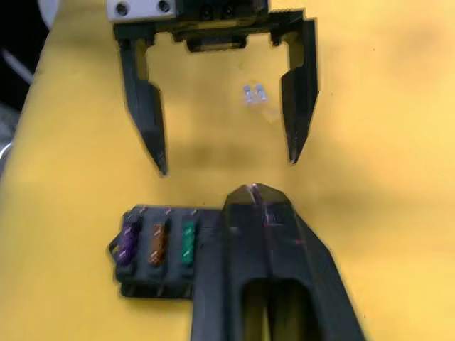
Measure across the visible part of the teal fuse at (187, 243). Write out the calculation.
Physical size ~ 2.2 cm
Edges: (186, 265), (189, 221)
Size in the image = sqrt((189 - 186)**2 + (265 - 221)**2) = 44 px
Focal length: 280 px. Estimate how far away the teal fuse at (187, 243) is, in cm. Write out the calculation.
Distance = focal length * physical size / size in the image = 280 * 2.2 / 44 = 14.0 cm
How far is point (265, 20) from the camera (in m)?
0.144
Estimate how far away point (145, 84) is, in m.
0.137
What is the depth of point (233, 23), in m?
0.141
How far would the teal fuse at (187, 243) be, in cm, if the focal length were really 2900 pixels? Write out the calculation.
Distance = focal length * physical size / size in the image = 2900 * 2.2 / 44 = 145.0 cm
